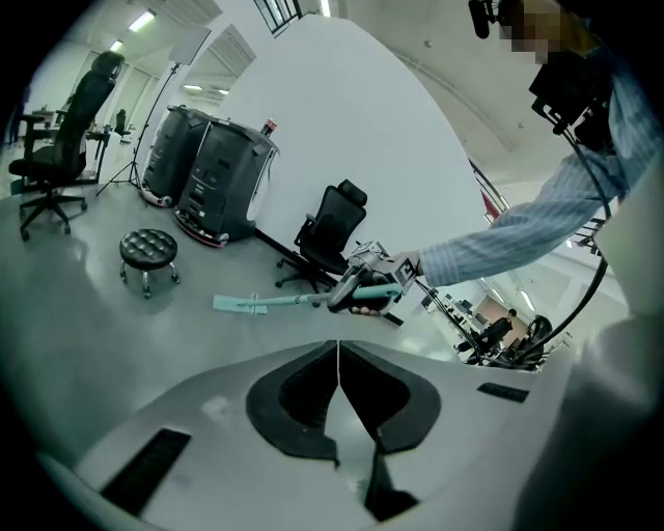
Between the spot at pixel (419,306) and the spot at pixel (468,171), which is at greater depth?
The spot at pixel (419,306), I'd say.

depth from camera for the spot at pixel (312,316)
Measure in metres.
The spot at pixel (312,316) sits about 1.29 m away.

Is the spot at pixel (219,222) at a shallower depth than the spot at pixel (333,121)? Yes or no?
Yes

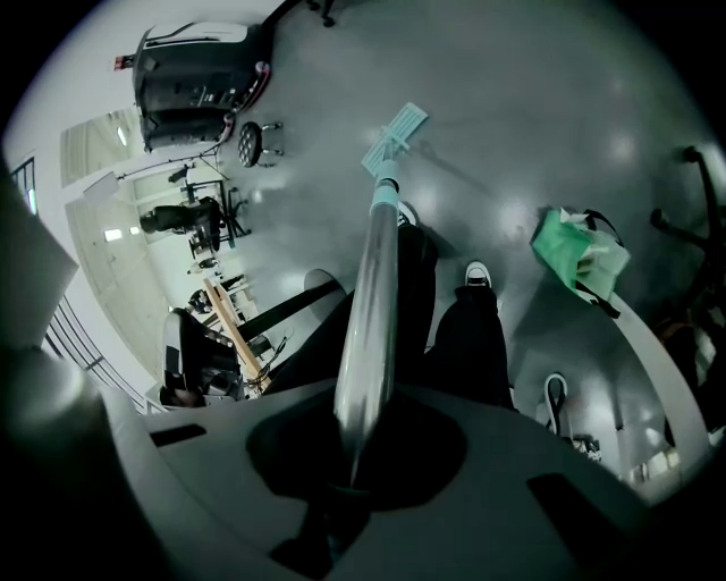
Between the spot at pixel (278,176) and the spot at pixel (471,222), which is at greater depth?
The spot at pixel (278,176), I'd say.

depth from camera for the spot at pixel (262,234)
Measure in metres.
The spot at pixel (262,234) sits about 1.62 m away.

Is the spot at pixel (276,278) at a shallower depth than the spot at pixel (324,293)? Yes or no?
No

